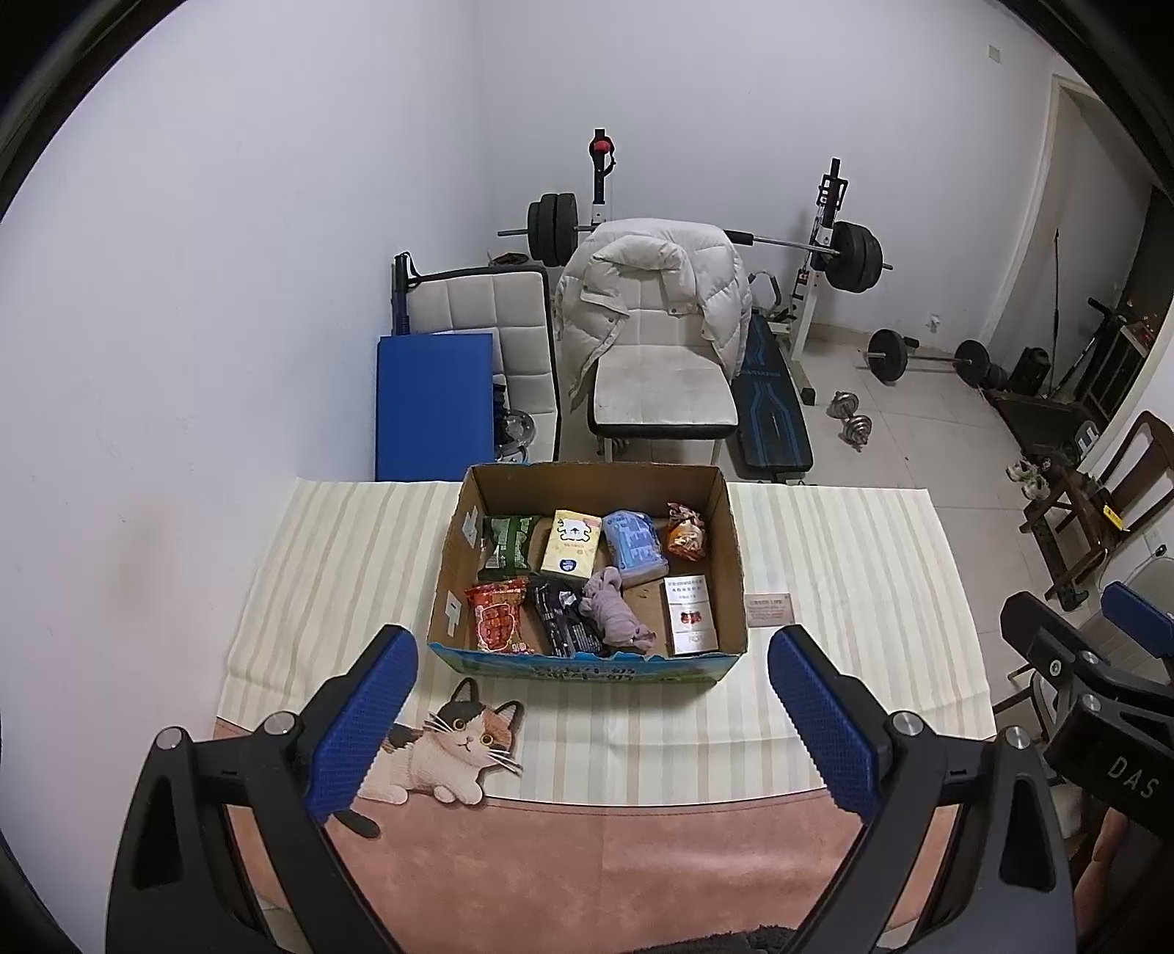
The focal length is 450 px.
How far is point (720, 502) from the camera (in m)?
0.565
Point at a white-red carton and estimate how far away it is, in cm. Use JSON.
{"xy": [690, 613], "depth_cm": 54.3}
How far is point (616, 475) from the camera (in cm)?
58.9
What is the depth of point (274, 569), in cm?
61.0
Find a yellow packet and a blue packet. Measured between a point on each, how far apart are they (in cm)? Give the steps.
Yellow packet: pixel (573, 542), depth ≈ 57.8 cm
Blue packet: pixel (635, 539), depth ≈ 58.3 cm
Offset in the image plane ≈ 8.1 cm
Depth offset = 58.3 - 57.8 = 0.5 cm
Total distance = √(offset in the image plane² + depth offset²) = √(8.1² + 0.5²) = 8.1 cm
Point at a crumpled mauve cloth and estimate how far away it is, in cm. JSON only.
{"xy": [615, 617], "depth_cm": 51.7}
